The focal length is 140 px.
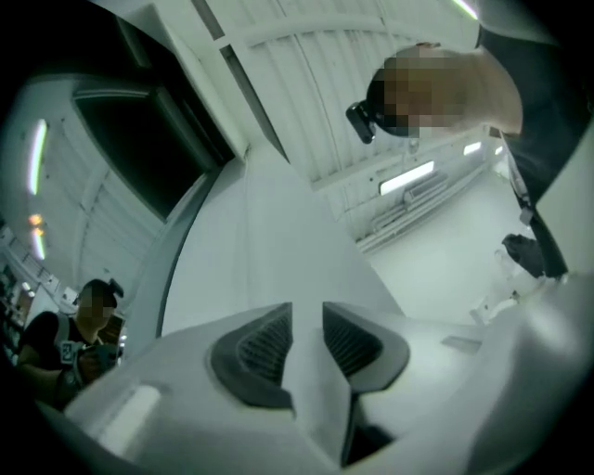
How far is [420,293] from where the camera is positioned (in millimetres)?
1675

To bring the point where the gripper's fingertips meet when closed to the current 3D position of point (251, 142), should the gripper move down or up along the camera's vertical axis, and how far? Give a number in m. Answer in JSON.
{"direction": "up", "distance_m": 0.724}

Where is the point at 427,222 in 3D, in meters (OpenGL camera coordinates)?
(2.479, 0.272, -2.209)

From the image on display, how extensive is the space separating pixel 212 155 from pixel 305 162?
90.8 centimetres

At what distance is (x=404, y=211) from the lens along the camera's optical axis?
2.155 m

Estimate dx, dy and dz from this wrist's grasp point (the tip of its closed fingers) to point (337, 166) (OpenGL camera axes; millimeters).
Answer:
(405, 869, -1402)

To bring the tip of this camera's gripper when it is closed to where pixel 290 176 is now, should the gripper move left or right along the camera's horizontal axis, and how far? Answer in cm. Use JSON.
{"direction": "left", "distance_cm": 3.6}

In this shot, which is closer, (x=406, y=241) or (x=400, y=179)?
(x=400, y=179)

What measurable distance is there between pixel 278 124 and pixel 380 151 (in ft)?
4.265

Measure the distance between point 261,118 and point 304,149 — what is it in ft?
1.833

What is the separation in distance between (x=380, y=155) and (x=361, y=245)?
4.598 ft

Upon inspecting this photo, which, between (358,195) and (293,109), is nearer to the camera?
(293,109)

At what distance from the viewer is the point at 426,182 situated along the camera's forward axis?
1.823m

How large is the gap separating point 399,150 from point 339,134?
873 millimetres

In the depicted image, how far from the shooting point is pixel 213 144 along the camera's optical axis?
846mm

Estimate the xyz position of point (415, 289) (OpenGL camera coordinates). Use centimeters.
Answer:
(176.9, -84.8, -174.8)

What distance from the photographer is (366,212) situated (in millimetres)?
2186

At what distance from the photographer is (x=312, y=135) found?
121.0 cm

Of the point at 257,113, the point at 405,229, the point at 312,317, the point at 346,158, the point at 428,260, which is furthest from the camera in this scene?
the point at 405,229

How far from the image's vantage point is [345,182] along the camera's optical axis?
1.508 metres

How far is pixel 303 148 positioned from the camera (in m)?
1.279

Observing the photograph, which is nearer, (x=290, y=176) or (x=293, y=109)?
(x=290, y=176)

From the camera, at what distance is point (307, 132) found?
46.25 inches

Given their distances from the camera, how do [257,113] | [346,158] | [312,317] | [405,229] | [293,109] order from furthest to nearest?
[405,229] → [346,158] → [293,109] → [257,113] → [312,317]

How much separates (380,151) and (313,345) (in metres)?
2.069

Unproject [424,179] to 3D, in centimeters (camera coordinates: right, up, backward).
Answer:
(209.9, 97.0, -183.7)

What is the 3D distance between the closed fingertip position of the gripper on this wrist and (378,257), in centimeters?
262.0
